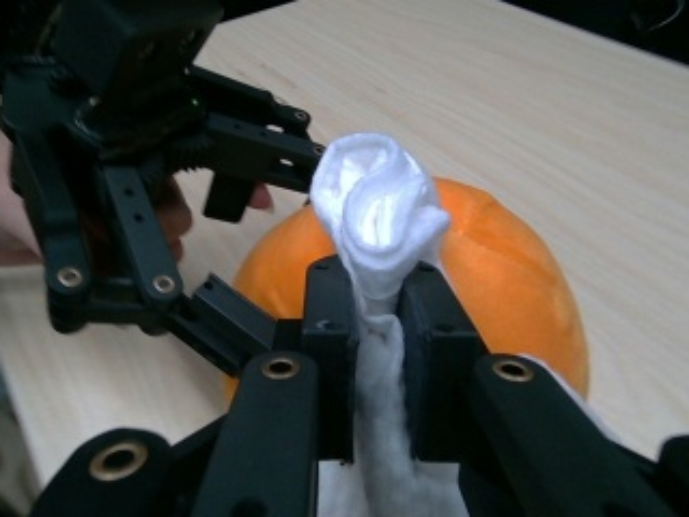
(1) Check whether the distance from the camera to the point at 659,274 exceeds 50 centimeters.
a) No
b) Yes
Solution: a)
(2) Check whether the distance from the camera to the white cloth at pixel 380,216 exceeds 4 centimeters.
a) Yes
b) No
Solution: a)
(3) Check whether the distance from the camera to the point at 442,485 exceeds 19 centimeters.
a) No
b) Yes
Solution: a)
